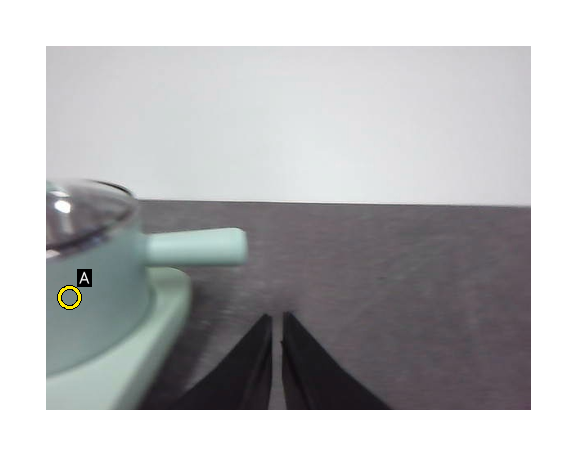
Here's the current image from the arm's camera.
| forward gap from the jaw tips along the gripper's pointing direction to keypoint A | 4 inches |
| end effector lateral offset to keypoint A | 5 inches to the left |
